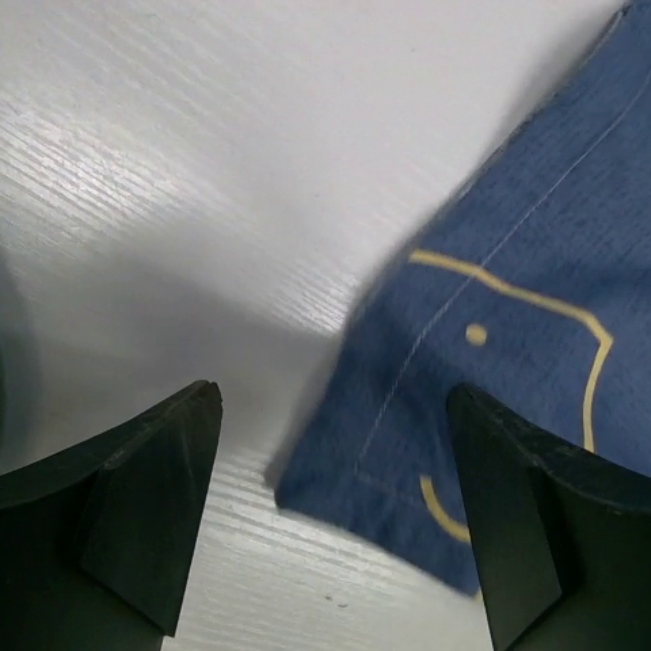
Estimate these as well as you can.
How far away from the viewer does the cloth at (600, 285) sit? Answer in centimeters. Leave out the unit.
19.0

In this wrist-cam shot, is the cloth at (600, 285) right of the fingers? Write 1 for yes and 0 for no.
1

